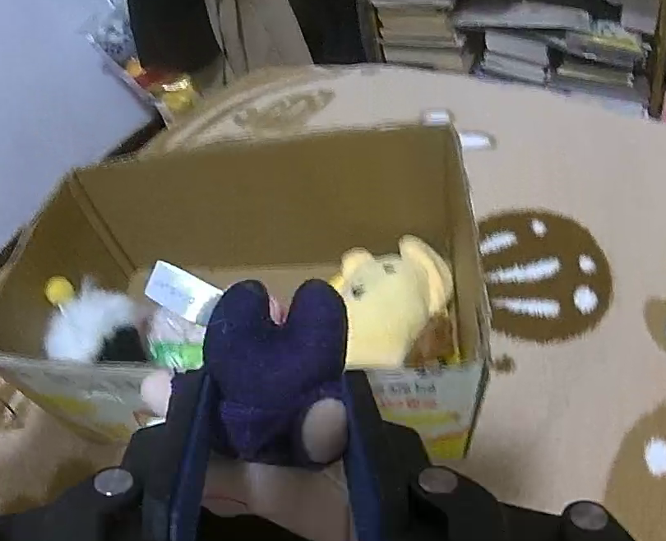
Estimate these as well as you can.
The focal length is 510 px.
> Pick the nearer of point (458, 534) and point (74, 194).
point (458, 534)
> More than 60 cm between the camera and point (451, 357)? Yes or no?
no
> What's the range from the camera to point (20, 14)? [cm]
89.7 cm
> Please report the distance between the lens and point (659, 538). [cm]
19.7 cm
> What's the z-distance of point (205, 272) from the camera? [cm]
36.5 cm
